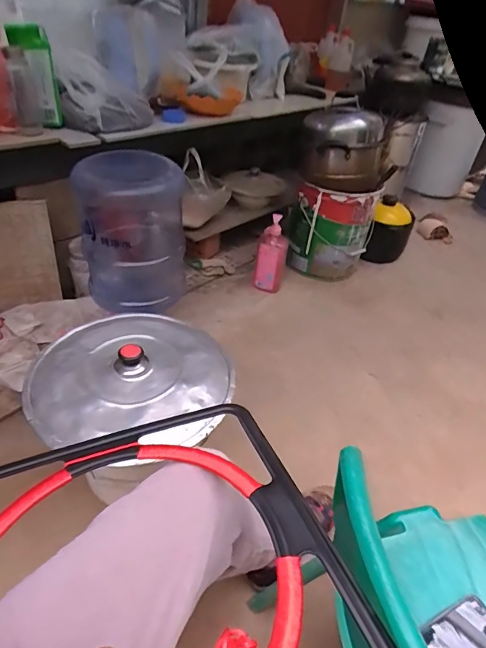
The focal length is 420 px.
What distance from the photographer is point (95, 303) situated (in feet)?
3.740

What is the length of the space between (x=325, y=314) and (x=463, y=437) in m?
0.526

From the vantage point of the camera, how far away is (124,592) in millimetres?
343

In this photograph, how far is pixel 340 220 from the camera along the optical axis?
1.386 meters

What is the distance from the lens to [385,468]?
0.939m

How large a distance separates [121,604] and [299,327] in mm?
1011

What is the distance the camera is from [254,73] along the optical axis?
142.5cm

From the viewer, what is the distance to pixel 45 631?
318 millimetres

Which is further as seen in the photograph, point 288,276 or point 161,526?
point 288,276

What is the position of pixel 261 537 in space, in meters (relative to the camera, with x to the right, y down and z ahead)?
(0.021, 0.241, 0.477)

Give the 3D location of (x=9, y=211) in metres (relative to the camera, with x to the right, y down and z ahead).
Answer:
(-0.610, -0.293, 1.105)

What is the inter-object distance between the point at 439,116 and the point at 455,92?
0.802 feet

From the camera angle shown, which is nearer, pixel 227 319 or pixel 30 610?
pixel 30 610

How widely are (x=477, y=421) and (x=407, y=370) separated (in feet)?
0.718

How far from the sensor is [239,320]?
1.308 m

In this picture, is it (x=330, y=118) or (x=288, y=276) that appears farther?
(x=288, y=276)

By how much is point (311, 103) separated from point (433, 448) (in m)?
1.255

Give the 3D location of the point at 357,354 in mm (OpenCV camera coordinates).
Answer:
(333, 89, 1232)

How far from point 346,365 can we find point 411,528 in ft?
2.056

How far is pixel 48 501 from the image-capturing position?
0.705m

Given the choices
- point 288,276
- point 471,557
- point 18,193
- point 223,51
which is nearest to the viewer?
point 471,557

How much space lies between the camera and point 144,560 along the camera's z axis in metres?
0.351

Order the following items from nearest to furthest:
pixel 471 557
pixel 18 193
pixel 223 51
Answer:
pixel 471 557 < pixel 18 193 < pixel 223 51
